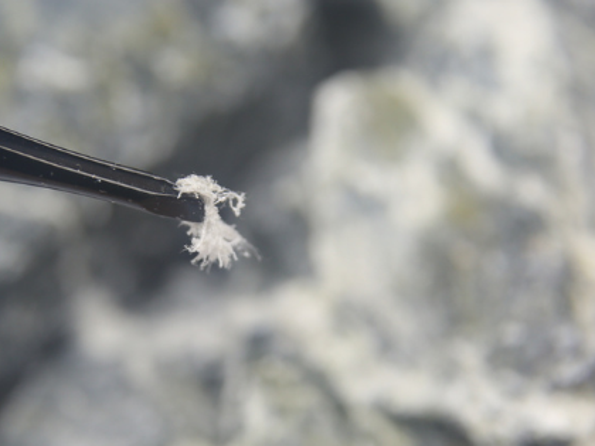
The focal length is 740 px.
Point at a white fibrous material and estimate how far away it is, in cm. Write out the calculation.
Location: (213, 225)
Endpoints: (200, 176), (225, 266)
Apparent size = sqrt((225 - 200)^2 + (266 - 176)^2) = 93 px
Physical size ≈ 1.4 cm
Depth = focal length * physical size / apparent size = 740 * 1.4 / 93 = 11.1 cm
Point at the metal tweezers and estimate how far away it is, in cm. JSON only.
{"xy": [23, 160], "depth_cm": 9.0}
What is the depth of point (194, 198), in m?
0.103
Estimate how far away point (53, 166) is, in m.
0.092
